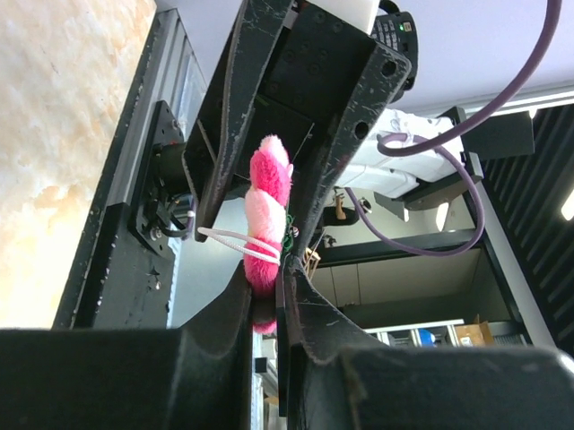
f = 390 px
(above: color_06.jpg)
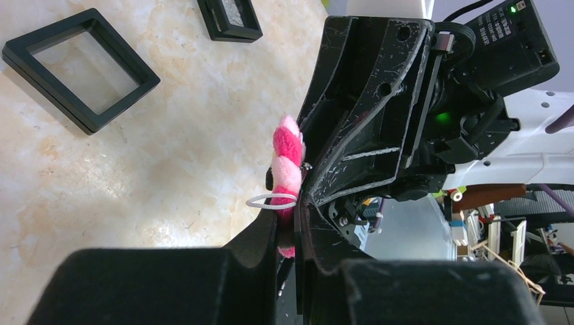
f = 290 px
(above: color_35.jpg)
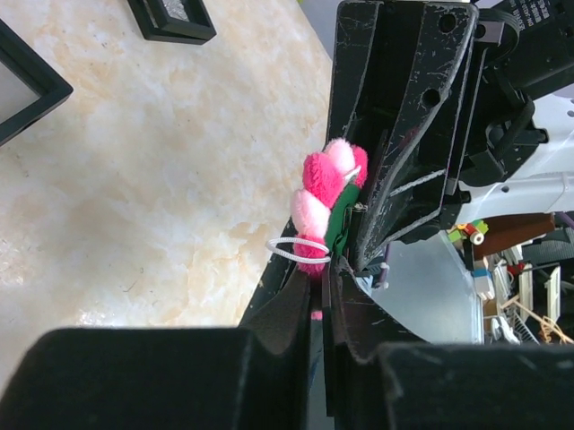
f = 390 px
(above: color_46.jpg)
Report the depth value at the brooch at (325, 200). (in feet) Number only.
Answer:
0.4
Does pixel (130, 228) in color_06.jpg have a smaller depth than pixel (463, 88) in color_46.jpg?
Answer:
No.
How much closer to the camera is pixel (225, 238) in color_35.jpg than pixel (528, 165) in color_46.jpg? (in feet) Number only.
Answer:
0.7
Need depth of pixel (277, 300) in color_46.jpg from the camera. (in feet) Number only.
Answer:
0.3
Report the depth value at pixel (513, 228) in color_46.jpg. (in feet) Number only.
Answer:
2.8
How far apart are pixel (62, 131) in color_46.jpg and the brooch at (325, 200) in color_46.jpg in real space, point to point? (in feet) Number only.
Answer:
0.7
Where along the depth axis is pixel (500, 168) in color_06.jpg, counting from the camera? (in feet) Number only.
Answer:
13.8
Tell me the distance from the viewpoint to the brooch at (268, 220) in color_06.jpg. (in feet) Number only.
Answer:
0.4
